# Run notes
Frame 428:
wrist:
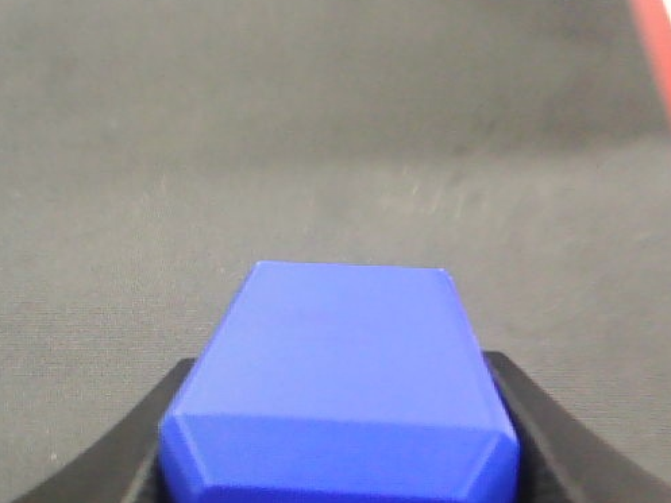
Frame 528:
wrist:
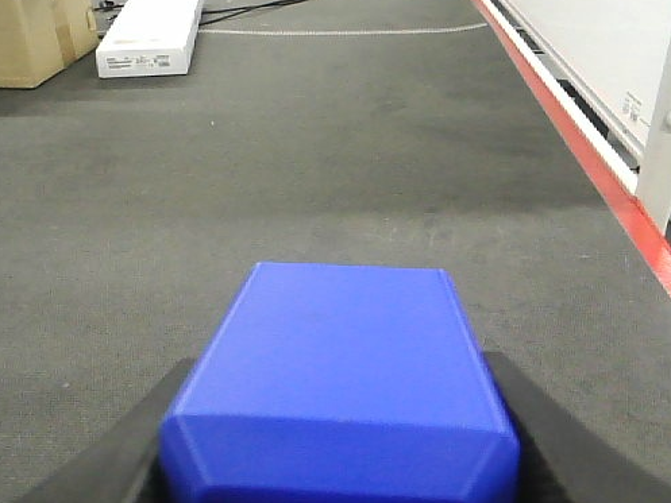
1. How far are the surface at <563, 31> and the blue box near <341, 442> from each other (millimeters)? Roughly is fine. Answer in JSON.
{"estimate_mm": 1049}
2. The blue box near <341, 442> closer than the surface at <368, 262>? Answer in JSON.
{"estimate": true}
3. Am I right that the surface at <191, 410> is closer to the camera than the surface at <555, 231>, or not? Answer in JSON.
{"estimate": true}
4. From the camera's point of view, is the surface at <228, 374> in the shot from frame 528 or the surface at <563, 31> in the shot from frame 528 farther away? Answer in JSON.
{"estimate": "surface at <563, 31> in the shot from frame 528"}
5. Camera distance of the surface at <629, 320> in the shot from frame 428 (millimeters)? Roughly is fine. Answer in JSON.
{"estimate_mm": 468}
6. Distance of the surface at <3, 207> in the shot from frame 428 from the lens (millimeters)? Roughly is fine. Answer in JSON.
{"estimate_mm": 566}
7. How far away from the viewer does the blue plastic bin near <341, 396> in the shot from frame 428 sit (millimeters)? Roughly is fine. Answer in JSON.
{"estimate_mm": 94}
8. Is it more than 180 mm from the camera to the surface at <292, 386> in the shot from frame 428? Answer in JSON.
{"estimate": false}
